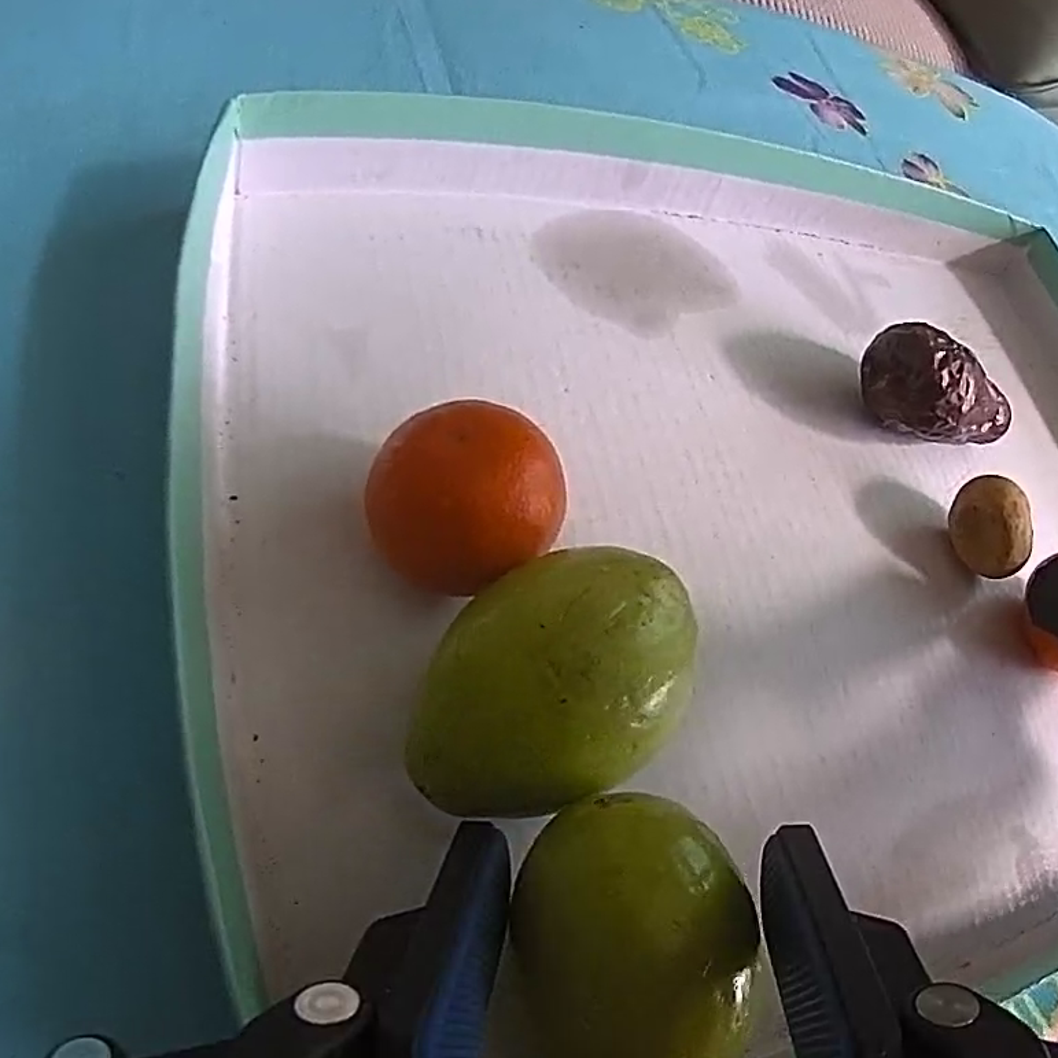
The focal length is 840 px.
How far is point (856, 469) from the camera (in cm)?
21.8
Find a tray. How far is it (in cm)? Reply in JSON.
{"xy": [677, 298], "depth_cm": 22.2}
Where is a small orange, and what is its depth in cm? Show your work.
Location: (463, 496)
Opposite edges: (376, 544), (549, 442)
Apparent span = √((549 - 376)² + (544 - 442)²) = 201 px
True span ≈ 3.5 cm
Depth = focal length · true span / apparent span = 840 · 3.5 / 201 = 14.6 cm
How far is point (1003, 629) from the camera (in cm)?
21.4
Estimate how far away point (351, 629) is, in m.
0.151
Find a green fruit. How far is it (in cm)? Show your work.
Location: (561, 670)
Opposite edges: (424, 682), (690, 682)
Apparent span = 690 - 424 = 266 px
True span ≈ 4.2 cm
Depth = focal length · true span / apparent span = 840 · 4.2 / 266 = 13.3 cm
